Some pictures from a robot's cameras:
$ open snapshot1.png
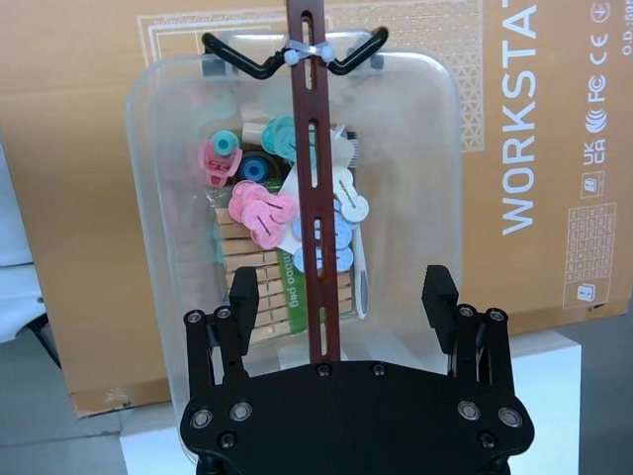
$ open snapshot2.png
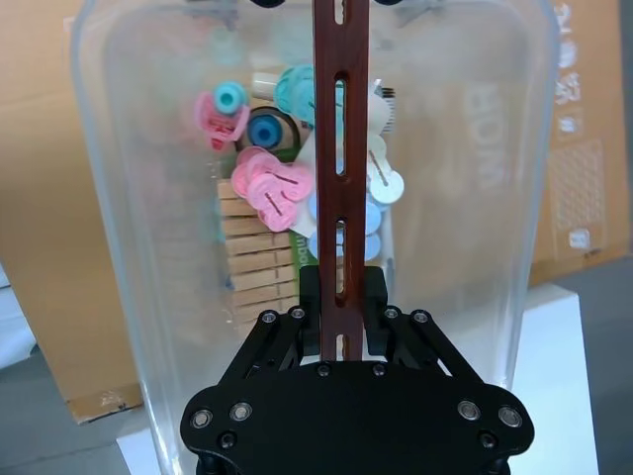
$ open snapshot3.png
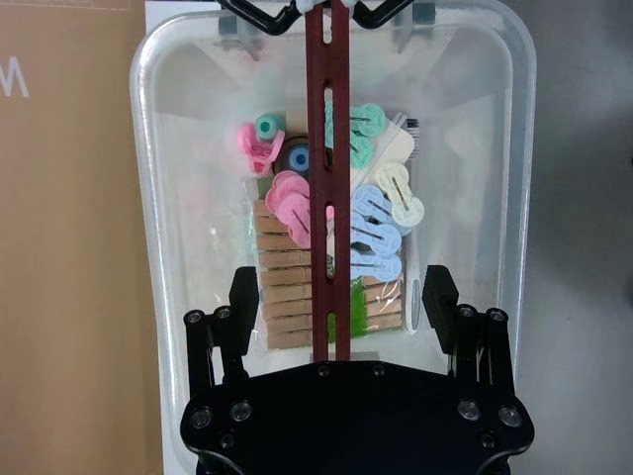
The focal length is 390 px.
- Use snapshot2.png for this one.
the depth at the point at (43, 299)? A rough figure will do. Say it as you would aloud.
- Thirty-eight centimetres.
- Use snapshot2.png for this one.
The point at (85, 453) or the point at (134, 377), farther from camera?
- The point at (85, 453).
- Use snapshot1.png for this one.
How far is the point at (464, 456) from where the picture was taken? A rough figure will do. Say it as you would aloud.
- Ten centimetres.
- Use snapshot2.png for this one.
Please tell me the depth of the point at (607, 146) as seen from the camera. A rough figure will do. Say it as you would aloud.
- Forty-two centimetres.
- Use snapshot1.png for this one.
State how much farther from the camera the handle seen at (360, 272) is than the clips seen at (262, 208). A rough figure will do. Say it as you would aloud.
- Seven centimetres.
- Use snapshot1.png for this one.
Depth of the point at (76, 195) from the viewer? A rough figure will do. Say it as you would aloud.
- Thirty-six centimetres.
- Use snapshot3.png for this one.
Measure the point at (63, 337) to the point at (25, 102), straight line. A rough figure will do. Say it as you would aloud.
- Twenty-five centimetres.
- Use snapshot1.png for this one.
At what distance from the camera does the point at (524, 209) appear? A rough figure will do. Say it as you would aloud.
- Forty-three centimetres.
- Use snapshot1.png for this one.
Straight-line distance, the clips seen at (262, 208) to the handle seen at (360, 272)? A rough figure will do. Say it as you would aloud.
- Thirteen centimetres.
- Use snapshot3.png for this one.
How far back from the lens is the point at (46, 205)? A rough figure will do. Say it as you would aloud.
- Forty centimetres.
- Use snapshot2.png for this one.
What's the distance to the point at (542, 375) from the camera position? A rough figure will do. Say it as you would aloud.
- Forty-three centimetres.
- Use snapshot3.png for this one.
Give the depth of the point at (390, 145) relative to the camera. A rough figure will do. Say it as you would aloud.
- Thirty-three centimetres.
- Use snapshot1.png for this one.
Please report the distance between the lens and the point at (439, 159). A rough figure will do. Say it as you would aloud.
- Twenty-six centimetres.
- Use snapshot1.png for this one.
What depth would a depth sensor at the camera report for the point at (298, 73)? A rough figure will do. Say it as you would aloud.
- Twenty centimetres.
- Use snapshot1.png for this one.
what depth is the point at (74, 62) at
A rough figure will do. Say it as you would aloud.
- Thirty-four centimetres.
